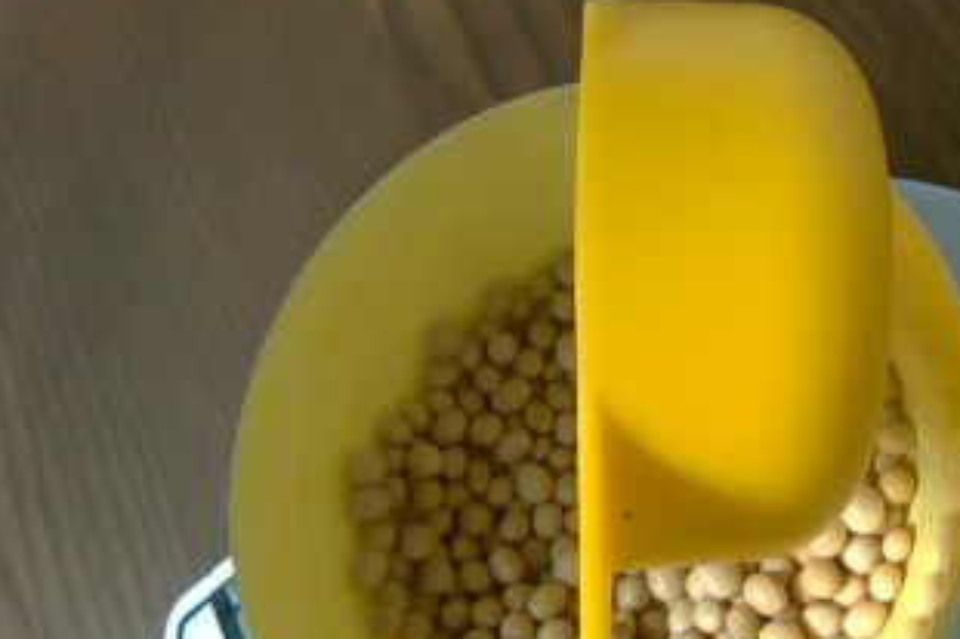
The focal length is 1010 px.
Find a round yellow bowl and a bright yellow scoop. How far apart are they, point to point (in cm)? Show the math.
Round yellow bowl: pixel (458, 220), depth ≈ 18.2 cm
Bright yellow scoop: pixel (733, 202), depth ≈ 10.0 cm
Difference across the image ≈ 3.9 cm
Depth difference = 18.2 - 10.0 = 8.2 cm
Total distance = sqrt(difference across the image^2 + depth difference^2) = sqrt(3.9^2 + 8.2^2) = 9.1 cm
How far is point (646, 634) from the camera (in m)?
0.172
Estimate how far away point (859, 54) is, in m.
0.236
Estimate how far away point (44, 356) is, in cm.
31.2
